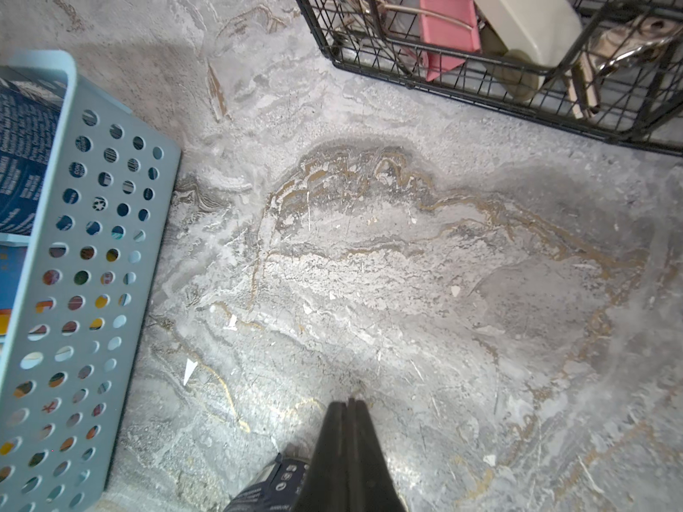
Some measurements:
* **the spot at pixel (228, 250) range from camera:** 22 centimeters
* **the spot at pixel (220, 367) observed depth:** 21 centimeters
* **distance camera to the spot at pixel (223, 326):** 21 centimeters
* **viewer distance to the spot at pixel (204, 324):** 22 centimeters
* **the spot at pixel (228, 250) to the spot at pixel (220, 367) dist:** 8 centimeters
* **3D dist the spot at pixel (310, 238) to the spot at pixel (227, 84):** 14 centimeters
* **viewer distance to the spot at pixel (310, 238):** 20 centimeters
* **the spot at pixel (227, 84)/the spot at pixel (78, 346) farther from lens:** the spot at pixel (227, 84)
